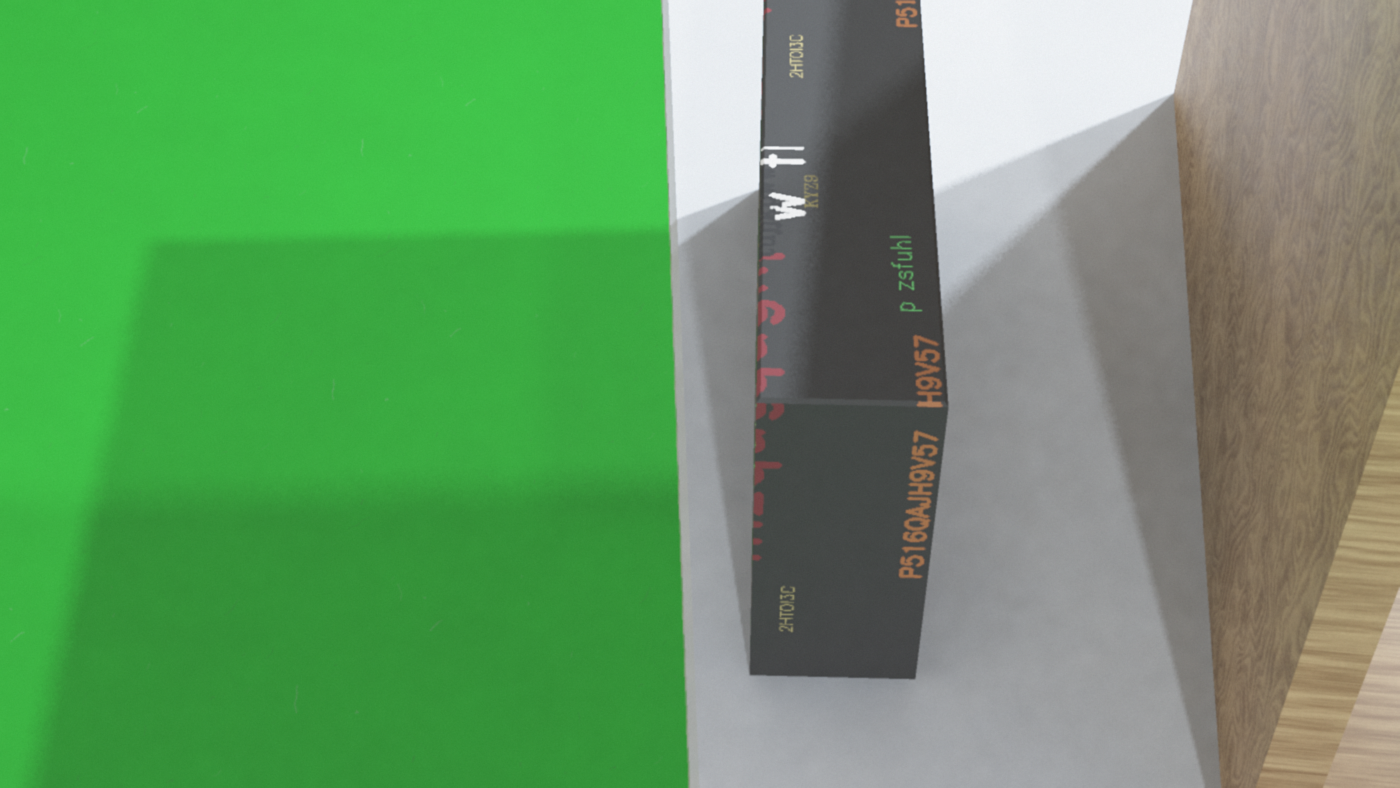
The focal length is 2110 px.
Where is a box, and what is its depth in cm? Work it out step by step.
Location: (845, 343)
Endpoints: (756, 336), (943, 340)
Size in the image = √((943 - 756)² + (340 - 336)²) = 187 px
Real size ≈ 3.8 cm
Distance from the camera = focal length · real size / size in the image = 2110 · 3.8 / 187 = 42.9 cm
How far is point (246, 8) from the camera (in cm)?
171.9
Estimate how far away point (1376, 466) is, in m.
0.353
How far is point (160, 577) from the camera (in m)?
1.311
